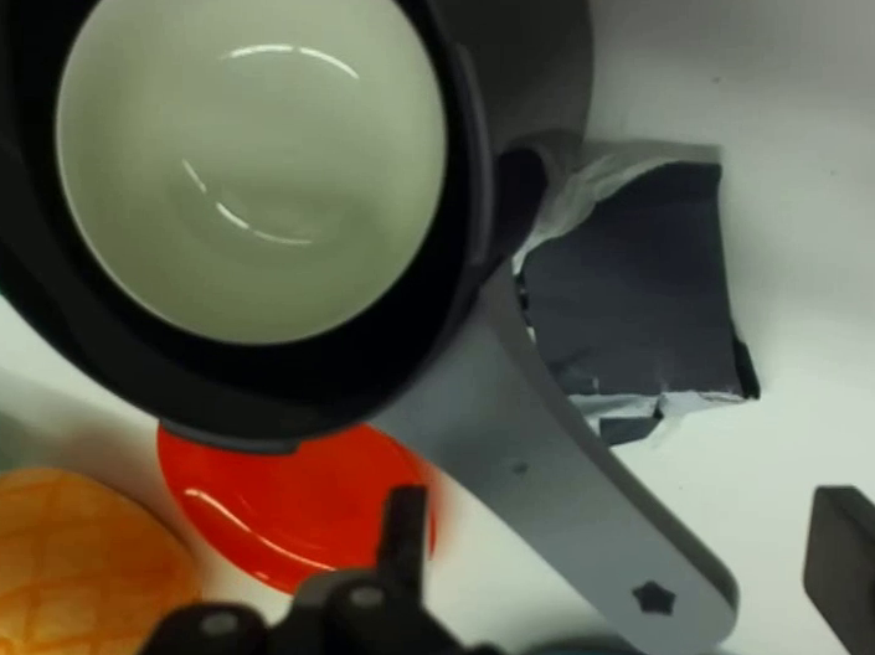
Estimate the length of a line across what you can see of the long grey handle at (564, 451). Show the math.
Physical size: about 6.7 cm
Opposite edges: (446, 350), (736, 599)
Size in pixels = sqrt((736 - 446)^2 + (599 - 350)^2) = 382 px
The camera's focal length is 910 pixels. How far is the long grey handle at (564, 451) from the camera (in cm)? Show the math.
Depth = focal length * physical size / size in pixels = 910 * 6.7 / 382 = 16.0 cm
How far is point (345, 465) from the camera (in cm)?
27.8
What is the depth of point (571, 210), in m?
0.203
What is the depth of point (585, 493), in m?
0.156
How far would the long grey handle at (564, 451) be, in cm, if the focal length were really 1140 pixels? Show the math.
Depth = focal length * physical size / size in pixels = 1140 * 6.7 / 382 = 20.0 cm
